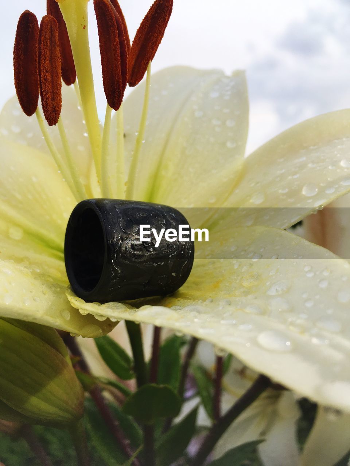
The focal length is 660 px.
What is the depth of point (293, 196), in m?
0.142
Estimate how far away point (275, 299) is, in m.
0.113
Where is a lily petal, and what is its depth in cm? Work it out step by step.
Position in the image: (189, 136)
Edge pixels: (173, 205), (204, 71)
Size in the image = √((204 − 173)² + (205 − 71)²) = 138 px
Physical size ≈ 3.7 cm
Distance = focal length × physical size ÷ size in the image = 660 × 3.7 ÷ 138 = 17.7 cm
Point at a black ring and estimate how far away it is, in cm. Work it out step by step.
Position in the image: (123, 251)
Edge pixels: (64, 244), (193, 259)
Size in the image = √((193 − 64)² + (259 − 244)²) = 130 px
Physical size ≈ 2.4 cm
Distance = focal length × physical size ÷ size in the image = 660 × 2.4 ÷ 130 = 12.2 cm
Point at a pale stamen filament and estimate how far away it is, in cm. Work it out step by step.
Position in the image: (138, 139)
Edge pixels: (128, 198), (150, 62)
Size in the image = √((150 − 128)² + (198 − 62)²) = 138 px
Physical size ≈ 3.2 cm
Distance = focal length × physical size ÷ size in the image = 660 × 3.2 ÷ 138 = 15.3 cm
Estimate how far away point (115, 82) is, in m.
0.136
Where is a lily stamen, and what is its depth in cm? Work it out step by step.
Position in the image: (50, 70)
Edge pixels: (47, 15), (51, 126)
Size in the image = √((51 − 47)² + (126 − 15)²) = 111 px
Physical size ≈ 2.3 cm
Distance = focal length × physical size ÷ size in the image = 660 × 2.3 ÷ 111 = 13.7 cm
